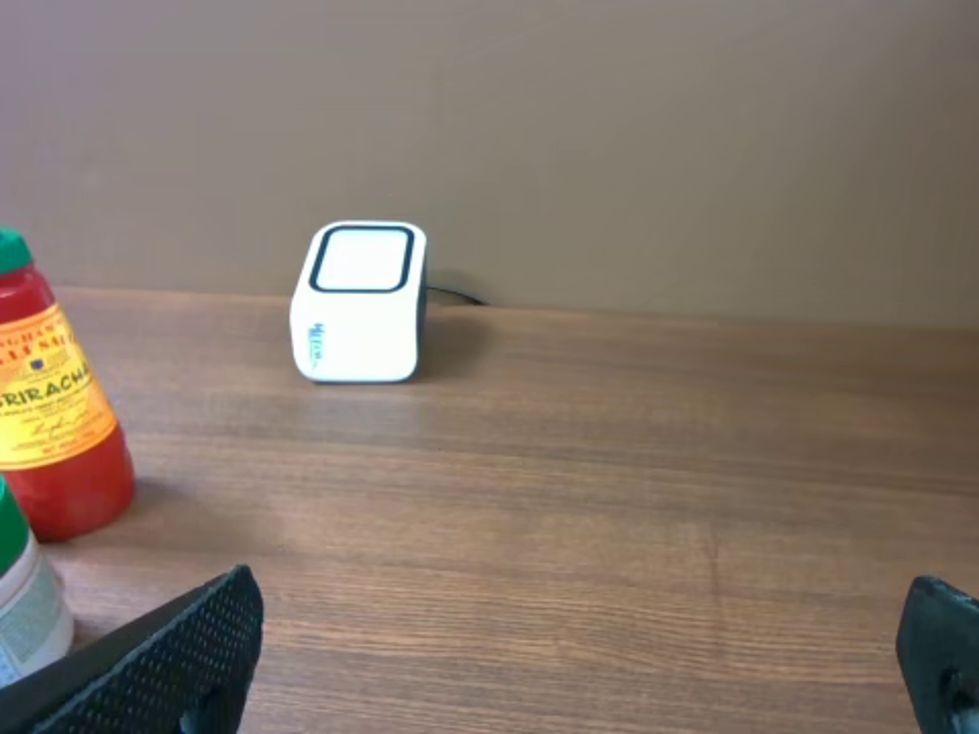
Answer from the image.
**Question:** Scanning this image right to left, as in Arabic, would you reach the jar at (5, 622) after or before the centre? Format: JSON
**Answer:** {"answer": "after"}

**Question:** Suppose a radar at the camera lens pinged once. Would the echo off the white scanner arrive after the echo off the jar? Format: JSON
**Answer:** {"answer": "yes"}

**Question:** A hand reaching in from which edge of the photo is more likely to knock the jar, left or right? Format: JSON
**Answer:** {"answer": "left"}

**Question:** Suppose the gripper picks items starting from the bottom of the frame and working up. Which of the white scanner or the bottle at (41, 427) does it pick second? Format: JSON
**Answer:** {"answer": "the white scanner"}

**Question:** A gripper sweeps horizontally across the image from the right edge to the left edge. Which does it pass first, the bottle at (41, 427) or the white scanner? Format: JSON
**Answer:** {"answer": "the white scanner"}

**Question:** After a quarter turn to the left, which edge would the bottle at (41, 427) be closer to, the bottom or top? Format: JSON
**Answer:** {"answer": "bottom"}

